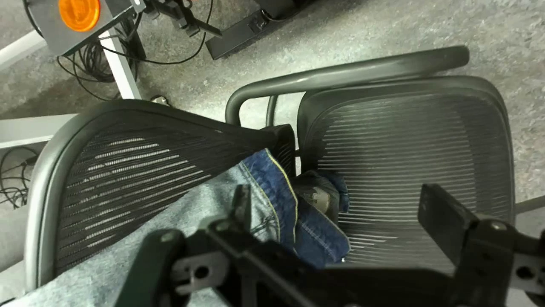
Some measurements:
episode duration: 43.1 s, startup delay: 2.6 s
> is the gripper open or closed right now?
the gripper is open.
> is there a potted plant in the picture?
no, there isn't
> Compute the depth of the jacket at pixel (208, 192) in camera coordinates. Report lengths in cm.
In camera coordinates, the jacket at pixel (208, 192) has a depth of 41.3 centimetres.
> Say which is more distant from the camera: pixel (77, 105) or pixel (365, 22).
Comparing how far pixel (77, 105) and pixel (365, 22) are from the camera, the farther is pixel (77, 105).
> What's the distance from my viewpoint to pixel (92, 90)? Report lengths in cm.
The camera depth at pixel (92, 90) is 137.7 centimetres.
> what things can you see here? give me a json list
["mesh chair", "denim garment", "black cables", "grey device with an orange disk", "robot gripper", "concrete floor"]
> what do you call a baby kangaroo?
a joey
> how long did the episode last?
43.1 s
